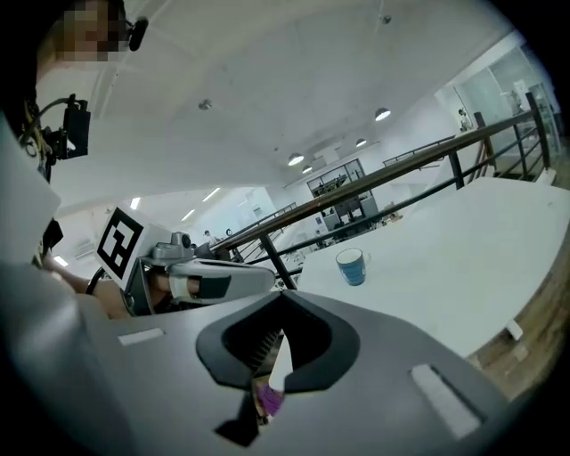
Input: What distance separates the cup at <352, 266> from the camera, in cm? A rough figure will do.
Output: About 33 centimetres
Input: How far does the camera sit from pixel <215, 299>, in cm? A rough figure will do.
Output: About 11 centimetres
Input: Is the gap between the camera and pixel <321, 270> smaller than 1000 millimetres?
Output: Yep
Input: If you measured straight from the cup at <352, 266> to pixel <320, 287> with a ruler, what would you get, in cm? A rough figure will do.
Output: About 16 centimetres
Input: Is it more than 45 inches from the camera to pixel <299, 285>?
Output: Nope
